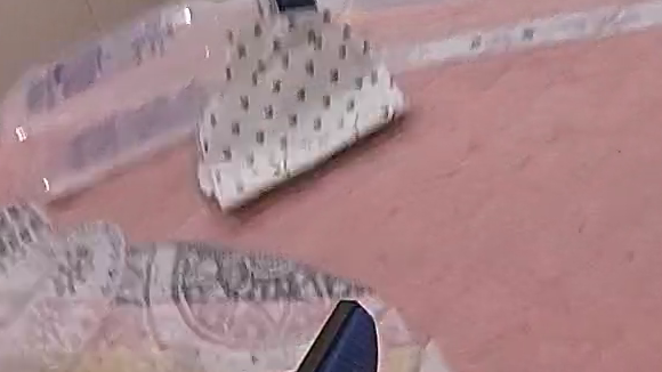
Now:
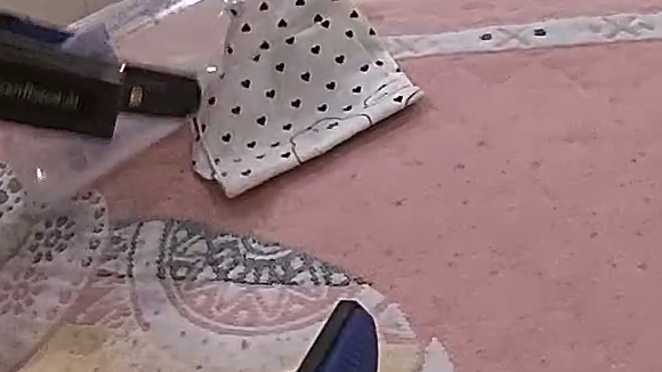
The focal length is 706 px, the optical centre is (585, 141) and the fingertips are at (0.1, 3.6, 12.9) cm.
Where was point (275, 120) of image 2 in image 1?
[273, 138]
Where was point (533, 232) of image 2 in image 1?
[522, 230]
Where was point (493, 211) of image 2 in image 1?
[484, 213]
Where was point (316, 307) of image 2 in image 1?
[320, 317]
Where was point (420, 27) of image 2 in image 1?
[411, 38]
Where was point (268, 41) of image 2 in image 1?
[265, 62]
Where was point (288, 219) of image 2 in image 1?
[287, 233]
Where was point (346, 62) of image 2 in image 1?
[340, 77]
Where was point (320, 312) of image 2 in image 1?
[322, 319]
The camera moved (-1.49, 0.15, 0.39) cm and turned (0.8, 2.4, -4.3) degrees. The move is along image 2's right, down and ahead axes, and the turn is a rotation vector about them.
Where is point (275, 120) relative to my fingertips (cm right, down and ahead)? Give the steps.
Match in image 1: (273, 138)
Lens distortion: noticeable, but triangulation still works here
Corrected for the turn = (273, 138) rotated by (-0.8, -2.4, 4.3) degrees = (238, 123)
Parallax in x = 238 - 275 = -37 px
Pixels from centre = 238 - 585 = -347 px
Depth = (focal length * move right - pixels from centre * move ahead) / parallax = (706 * (-1.49) - (-347) * 0.39) / (-37) = (-1051.94 - (-135.33)) / (-37) = -916.61 / (-37) = 24.8 cm
Right of the camera: about -11.7 cm
Down from the camera: about -0.8 cm
Offset = (right, down, depth) - fingertips = (-11.7, -0.8, 24.8) - (0.1, 3.6, 12.9) = (-11.8, -4.4, 11.9) cm
Between the fingers? no
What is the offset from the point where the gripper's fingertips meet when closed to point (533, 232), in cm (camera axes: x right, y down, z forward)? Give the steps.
Match in image 1: (522, 230)
Lens distortion: small
Corrected for the turn = (522, 230) rotated by (-0.8, -2.4, 4.3) degrees = (485, 234)
Parallax in x = 485 - 533 = -48 px
Pixels from centre = 485 - 585 = -100 px
Depth = (focal length * move right - pixels from centre * move ahead) / parallax = (706 * (-1.49) - (-100) * 0.39) / (-48) = (-1051.94 - (-39)) / (-48) = -1012.94 / (-48) = 21.1 cm
Right of the camera = (x - centre x) * depth / focal length = (533 - 585) * 21.1 / 706 = -1.6 cm
Down from the camera = (y - centre y) * depth / focal length = (232 - 141) * 21.1 / 706 = 2.7 cm
Offset = (right, down, depth) - fingertips = (-1.6, 2.7, 21.1) - (0.1, 3.6, 12.9) = (-1.7, -0.9, 8.2) cm
Between the fingers? no
